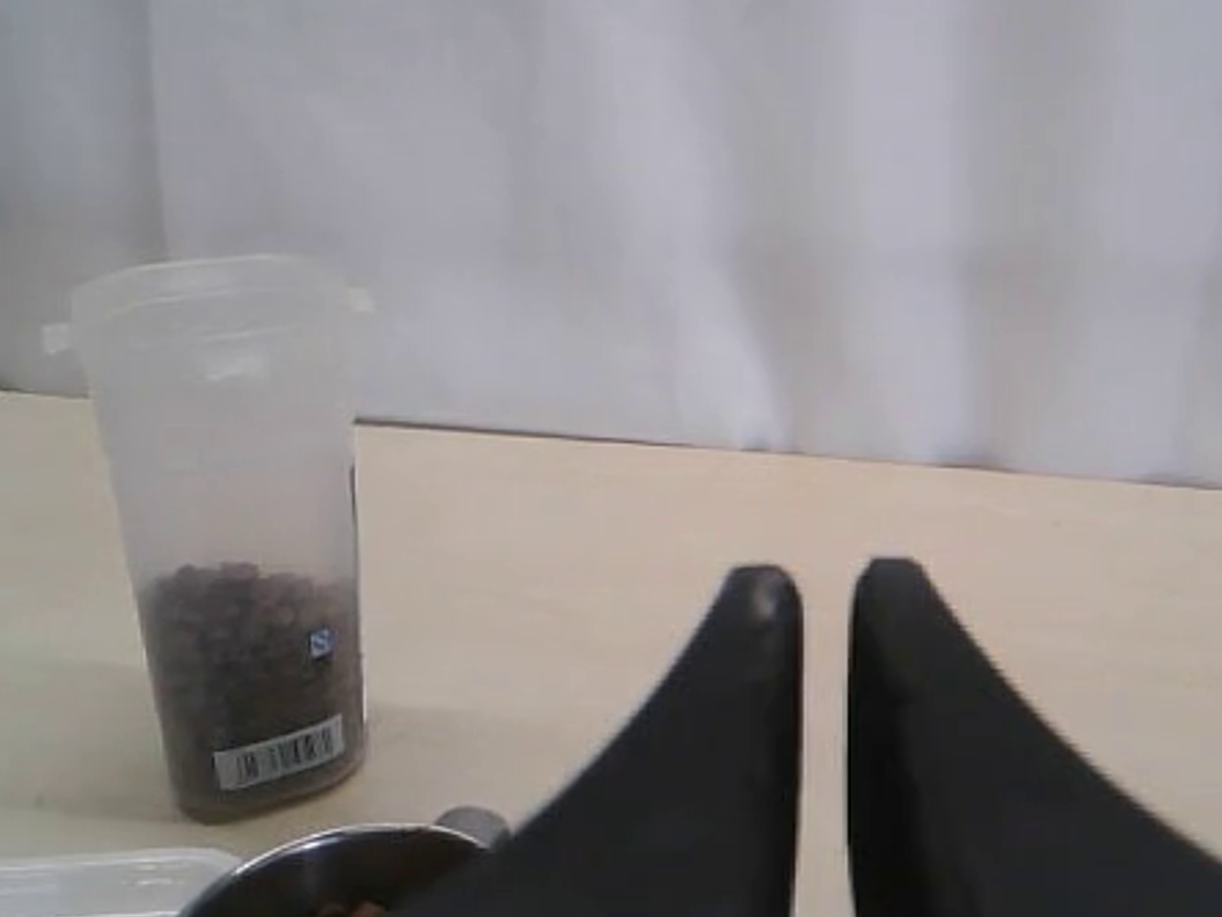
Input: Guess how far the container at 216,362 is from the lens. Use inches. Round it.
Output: approximately 15 inches
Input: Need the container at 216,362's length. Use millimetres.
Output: approximately 176 millimetres
